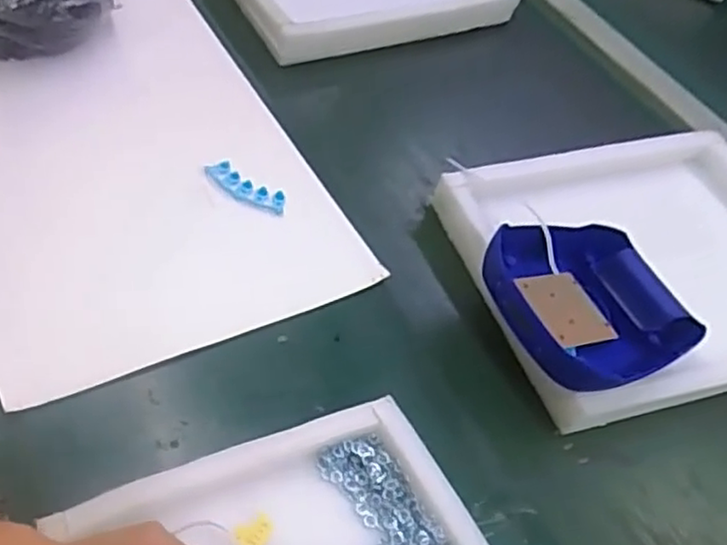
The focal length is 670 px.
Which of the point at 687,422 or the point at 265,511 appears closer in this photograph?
the point at 265,511

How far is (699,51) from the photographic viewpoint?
3.883 ft

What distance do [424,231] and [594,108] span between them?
0.462 m

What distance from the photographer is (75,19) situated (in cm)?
74.0

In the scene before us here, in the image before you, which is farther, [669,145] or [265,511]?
[669,145]

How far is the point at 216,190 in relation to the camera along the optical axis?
0.700m

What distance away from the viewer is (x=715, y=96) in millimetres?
1185

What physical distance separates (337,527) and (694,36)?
3.360ft

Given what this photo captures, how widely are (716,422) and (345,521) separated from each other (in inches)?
14.89

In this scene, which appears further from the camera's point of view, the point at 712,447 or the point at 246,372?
the point at 712,447

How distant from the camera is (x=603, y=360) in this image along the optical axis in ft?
1.997

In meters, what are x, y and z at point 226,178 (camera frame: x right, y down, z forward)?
(-0.148, -0.097, 0.695)

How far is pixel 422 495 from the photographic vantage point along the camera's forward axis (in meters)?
0.503

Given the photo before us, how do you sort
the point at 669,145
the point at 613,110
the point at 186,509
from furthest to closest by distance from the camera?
the point at 613,110 > the point at 669,145 > the point at 186,509

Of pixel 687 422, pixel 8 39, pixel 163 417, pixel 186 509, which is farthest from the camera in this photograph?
pixel 8 39

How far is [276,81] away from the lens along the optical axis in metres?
0.851

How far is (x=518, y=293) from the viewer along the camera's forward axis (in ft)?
2.023

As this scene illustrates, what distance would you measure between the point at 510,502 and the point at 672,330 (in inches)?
8.78

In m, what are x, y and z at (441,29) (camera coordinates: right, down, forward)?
(0.090, -0.315, 0.941)

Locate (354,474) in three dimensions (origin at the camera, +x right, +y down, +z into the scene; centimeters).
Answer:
(-1.0, 15.7, 51.0)

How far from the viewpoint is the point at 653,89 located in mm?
1094

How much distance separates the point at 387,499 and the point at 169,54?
629 millimetres

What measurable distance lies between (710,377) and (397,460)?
0.305 metres
